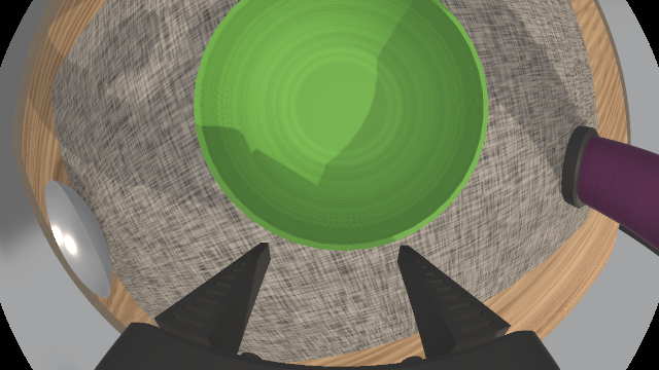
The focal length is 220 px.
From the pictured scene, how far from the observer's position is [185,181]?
4.84 inches

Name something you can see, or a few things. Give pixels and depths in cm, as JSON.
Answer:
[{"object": "bowl", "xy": [341, 116], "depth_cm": 11.1}]

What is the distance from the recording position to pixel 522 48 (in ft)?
0.317

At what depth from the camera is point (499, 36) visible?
96 mm

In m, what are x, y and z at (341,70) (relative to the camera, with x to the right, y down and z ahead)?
(0.006, -0.060, 0.103)

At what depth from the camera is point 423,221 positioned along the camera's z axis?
0.087m

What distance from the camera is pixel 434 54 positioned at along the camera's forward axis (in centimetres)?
8.4

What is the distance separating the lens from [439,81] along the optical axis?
3.56 inches

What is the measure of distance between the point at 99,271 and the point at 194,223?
19.5 centimetres

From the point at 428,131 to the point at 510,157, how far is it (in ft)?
0.285

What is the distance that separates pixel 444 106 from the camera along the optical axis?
9.3cm

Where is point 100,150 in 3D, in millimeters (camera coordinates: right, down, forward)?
(-199, -30, 112)

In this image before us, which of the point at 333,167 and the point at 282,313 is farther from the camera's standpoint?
the point at 282,313

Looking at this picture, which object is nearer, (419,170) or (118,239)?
(419,170)

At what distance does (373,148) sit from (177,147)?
0.122m

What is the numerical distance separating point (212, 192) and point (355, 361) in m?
0.232

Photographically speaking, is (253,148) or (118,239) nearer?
(253,148)

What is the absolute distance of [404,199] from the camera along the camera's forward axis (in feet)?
0.335
